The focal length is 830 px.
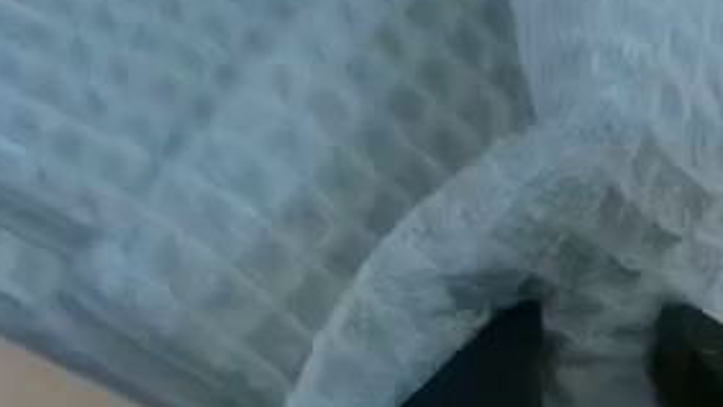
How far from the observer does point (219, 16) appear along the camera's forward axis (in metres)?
0.14

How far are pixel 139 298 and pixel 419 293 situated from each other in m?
0.04

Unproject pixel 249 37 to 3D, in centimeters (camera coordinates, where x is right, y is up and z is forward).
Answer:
(-1.7, 2.6, 13.6)

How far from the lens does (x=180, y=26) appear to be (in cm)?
13.9

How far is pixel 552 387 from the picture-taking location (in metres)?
0.10

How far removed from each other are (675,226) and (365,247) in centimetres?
4.4

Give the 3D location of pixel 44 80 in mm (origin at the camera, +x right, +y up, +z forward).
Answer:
(-47, 19, 138)

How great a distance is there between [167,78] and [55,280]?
3.4 centimetres

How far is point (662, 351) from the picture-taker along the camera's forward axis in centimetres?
9.0

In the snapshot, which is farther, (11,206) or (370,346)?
(11,206)

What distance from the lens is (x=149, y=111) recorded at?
134 mm

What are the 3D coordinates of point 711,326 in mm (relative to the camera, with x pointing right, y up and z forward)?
(40, -14, 90)

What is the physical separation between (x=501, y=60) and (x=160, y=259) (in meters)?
0.06

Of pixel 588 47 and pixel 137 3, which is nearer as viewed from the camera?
pixel 588 47

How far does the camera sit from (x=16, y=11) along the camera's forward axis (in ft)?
0.47

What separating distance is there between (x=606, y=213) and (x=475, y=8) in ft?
0.14

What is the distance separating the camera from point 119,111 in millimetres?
134

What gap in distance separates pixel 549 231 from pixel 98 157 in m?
0.07

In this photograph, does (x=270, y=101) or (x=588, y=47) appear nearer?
(x=588, y=47)

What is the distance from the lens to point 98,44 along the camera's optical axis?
0.14m

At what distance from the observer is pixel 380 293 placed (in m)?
0.11
